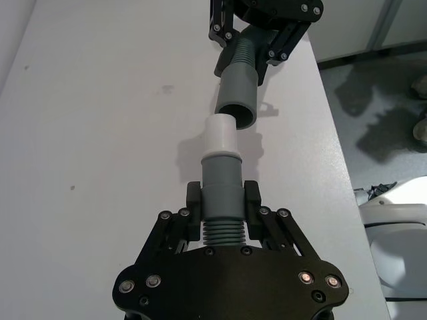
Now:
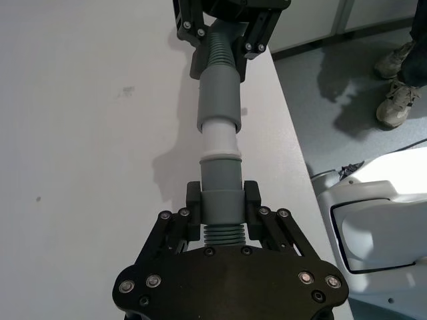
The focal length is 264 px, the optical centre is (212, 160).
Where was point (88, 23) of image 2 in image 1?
[132, 21]
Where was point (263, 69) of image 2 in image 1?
[305, 75]
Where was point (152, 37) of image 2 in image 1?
[194, 38]
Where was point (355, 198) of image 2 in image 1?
[386, 219]
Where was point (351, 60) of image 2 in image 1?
[386, 77]
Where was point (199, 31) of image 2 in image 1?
moved
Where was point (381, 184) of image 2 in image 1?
[415, 207]
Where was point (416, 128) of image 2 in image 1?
out of view
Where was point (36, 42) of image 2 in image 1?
[82, 37]
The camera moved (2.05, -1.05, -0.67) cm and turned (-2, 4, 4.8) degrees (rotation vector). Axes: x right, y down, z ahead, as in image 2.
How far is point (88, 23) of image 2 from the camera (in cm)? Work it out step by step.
Match in image 1: (132, 21)
Lens distortion: small
Corrected for the turn = (132, 21) rotated by (2, -4, -4.8) degrees = (97, 14)
Shift in x = 97 − 88 = 9 px, too small to triangulate
Depth ≈ 44.9 cm
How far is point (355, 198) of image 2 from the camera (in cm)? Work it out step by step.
Match in image 1: (386, 219)
Lens distortion: small
Corrected for the turn = (386, 219) rotated by (2, -4, -4.8) degrees = (363, 194)
Shift in x = 363 − 355 = 8 px, too small to triangulate
Depth ≈ 69.1 cm
